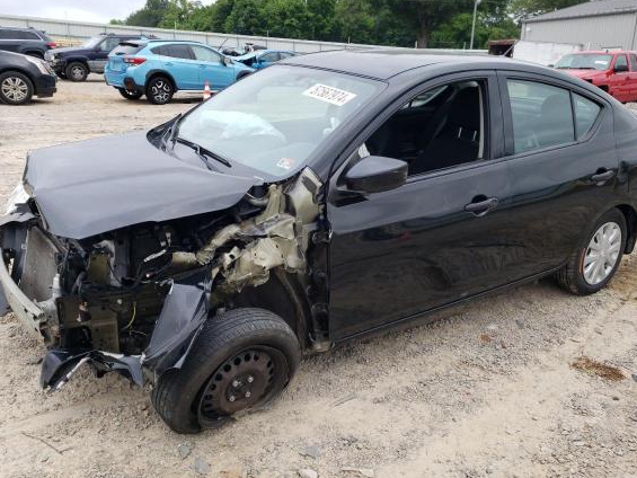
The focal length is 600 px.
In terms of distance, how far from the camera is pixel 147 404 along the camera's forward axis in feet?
9.95

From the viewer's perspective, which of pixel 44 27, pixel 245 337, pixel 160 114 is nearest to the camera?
pixel 245 337

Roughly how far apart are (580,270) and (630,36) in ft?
155

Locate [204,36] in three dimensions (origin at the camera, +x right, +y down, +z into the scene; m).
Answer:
(-7.29, -12.97, 38.09)

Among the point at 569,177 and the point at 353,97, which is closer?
the point at 353,97

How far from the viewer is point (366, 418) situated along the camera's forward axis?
3.01m

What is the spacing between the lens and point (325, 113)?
10.4 feet

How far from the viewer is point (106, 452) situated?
8.86ft

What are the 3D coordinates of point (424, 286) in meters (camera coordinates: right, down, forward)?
(0.58, 0.26, 3.27)

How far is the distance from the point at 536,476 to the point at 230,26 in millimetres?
68437

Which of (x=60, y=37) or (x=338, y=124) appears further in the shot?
(x=60, y=37)

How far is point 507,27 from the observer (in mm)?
66758

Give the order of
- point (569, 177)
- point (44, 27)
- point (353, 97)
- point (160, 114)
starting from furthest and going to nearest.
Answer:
point (44, 27) > point (160, 114) > point (569, 177) > point (353, 97)

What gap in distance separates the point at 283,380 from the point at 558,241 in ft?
6.87

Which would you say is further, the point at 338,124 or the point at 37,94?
the point at 37,94

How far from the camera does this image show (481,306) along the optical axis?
425 centimetres

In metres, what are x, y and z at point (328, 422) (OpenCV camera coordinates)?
(0.05, 0.91, 2.97)

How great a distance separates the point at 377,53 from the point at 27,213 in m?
2.24

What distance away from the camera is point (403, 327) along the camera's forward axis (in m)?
3.34

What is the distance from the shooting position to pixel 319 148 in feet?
9.63

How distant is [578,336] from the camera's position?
3.89m

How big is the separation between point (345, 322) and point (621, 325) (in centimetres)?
217

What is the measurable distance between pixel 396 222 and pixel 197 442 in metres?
1.42
